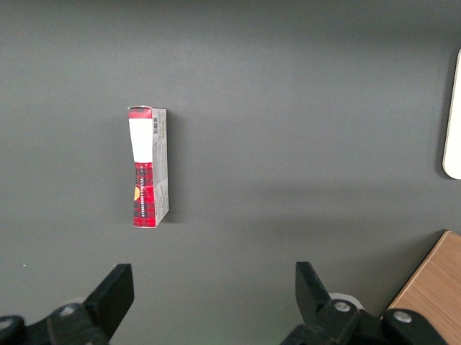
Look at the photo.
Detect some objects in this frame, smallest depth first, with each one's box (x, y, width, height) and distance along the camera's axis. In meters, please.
1. red and white box: [128, 106, 41, 122], 0.439 m
2. brown wooden board: [389, 231, 72, 114], 0.552 m

